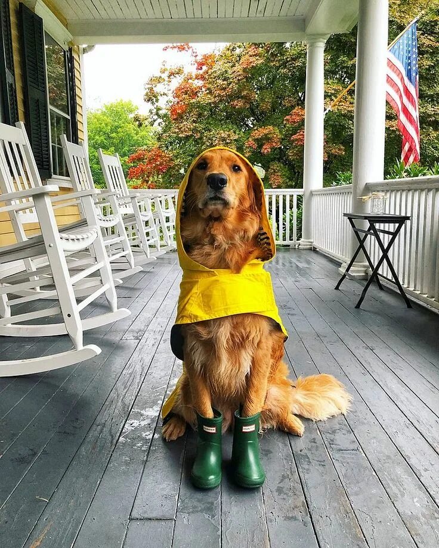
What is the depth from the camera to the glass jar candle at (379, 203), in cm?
373.2
